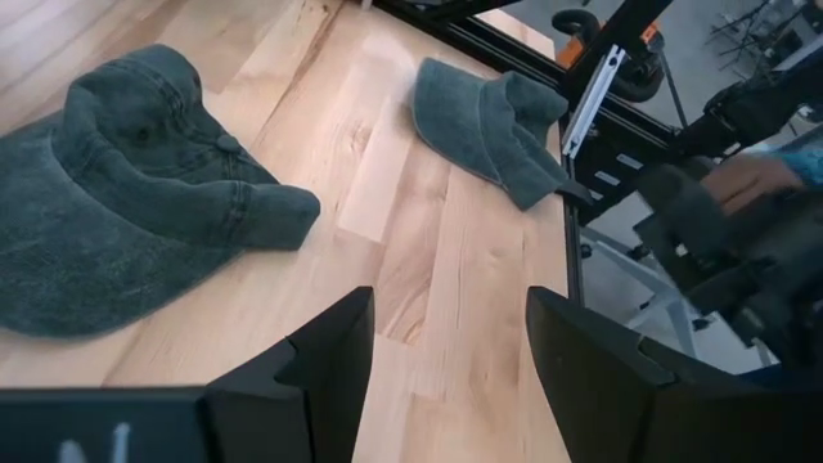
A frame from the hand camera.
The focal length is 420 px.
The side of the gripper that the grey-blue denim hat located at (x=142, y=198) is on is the left.
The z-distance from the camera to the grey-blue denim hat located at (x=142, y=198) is 24.5 centimeters.
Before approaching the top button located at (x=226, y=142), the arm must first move 16.3 centimeters left and 1.2 centimeters up.
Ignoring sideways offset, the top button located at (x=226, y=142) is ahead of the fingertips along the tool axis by 24.3 centimeters.
